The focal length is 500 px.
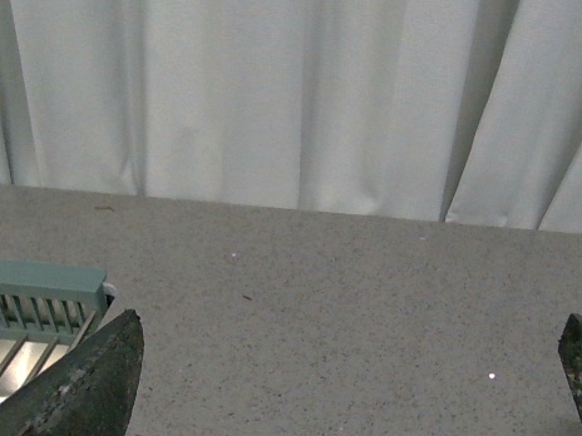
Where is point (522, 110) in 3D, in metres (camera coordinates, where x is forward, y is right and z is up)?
(0.567, 0.264, 0.122)

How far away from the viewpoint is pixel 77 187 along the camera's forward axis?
0.678m

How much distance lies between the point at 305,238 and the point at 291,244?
22mm

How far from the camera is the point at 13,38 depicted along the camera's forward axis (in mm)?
594

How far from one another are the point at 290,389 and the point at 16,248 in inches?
14.20

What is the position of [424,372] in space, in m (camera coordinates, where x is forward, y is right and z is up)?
(0.443, 0.120, -0.140)

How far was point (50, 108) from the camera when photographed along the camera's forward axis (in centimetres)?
61.8

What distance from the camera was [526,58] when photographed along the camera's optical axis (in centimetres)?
53.1

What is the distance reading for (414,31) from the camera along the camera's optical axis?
21.00 inches

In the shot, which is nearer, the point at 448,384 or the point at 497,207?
the point at 448,384

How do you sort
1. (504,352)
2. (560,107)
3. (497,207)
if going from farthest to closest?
(497,207)
(560,107)
(504,352)

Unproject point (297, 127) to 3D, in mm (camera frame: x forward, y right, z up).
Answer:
(605, 8, 108)

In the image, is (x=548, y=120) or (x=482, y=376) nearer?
(x=482, y=376)

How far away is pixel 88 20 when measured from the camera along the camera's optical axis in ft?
1.863

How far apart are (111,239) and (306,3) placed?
1.129 ft

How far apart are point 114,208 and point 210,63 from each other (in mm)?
223

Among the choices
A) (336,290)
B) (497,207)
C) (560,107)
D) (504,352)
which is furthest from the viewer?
(497,207)

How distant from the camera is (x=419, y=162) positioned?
0.614m

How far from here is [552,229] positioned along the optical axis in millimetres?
658

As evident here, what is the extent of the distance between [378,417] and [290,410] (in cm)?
7.2

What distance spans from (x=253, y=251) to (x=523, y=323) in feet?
0.993

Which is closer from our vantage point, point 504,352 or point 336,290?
point 504,352

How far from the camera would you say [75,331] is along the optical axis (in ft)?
1.619
